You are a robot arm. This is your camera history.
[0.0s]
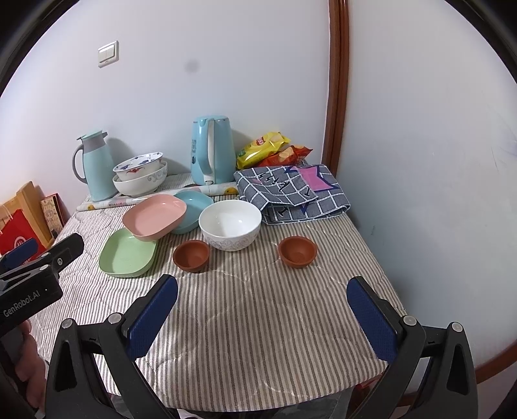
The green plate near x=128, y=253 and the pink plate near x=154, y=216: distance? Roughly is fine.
~10 centimetres
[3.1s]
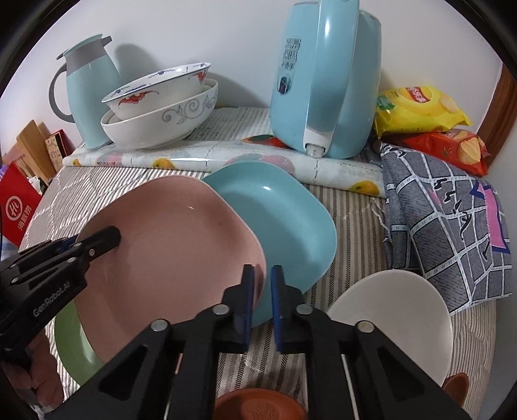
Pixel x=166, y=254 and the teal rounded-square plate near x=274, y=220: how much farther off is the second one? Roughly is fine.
~4 centimetres
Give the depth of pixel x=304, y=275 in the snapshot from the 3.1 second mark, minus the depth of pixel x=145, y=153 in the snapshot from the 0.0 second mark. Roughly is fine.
-45 centimetres
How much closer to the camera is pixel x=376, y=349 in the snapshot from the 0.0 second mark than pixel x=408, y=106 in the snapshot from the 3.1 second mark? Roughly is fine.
13 centimetres
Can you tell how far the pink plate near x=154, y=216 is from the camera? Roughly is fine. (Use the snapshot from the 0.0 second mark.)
~41 centimetres
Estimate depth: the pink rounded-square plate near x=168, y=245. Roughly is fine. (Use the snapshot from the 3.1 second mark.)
~14 centimetres
